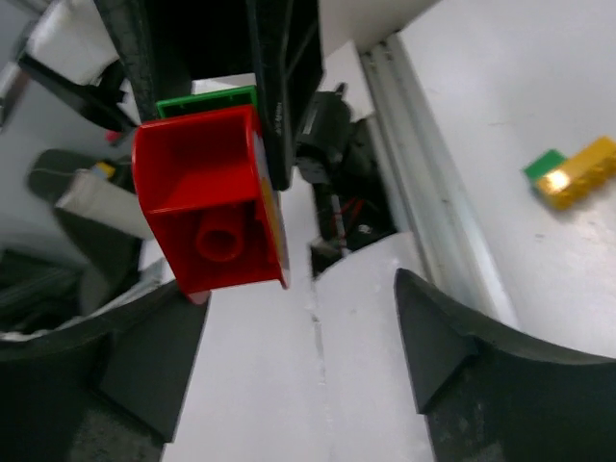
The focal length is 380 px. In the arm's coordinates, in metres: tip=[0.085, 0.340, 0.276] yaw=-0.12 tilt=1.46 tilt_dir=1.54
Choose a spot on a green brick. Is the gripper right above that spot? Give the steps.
Green brick: at (244, 95)
Where the gripper would land: (301, 276)
Gap right in the picture ~ 0.022 m (measured in the arm's xy plane; from this camera angle, the point appears left of the landing spot)
Gap up in the picture ~ 0.038 m
Picture right, in the arm's axes = (cos(yaw), sin(yaw)) = (cos(-0.12), sin(-0.12)) = (0.993, -0.120)
Picture up, in the arm's axes = (-sin(yaw), cos(yaw)) = (0.120, 0.993)
Move = gap right * picture right + gap up * picture up = 0.022 * (0.993, -0.120) + 0.038 * (0.120, 0.993) = (0.026, 0.035) m
Goal = tip + move = (0.085, 0.340) + (0.026, 0.035) = (0.111, 0.375) m
Distance to move = sqrt(0.026**2 + 0.035**2) = 0.044 m
Lined up (within 0.02 m)? 0.044 >= 0.02, so no
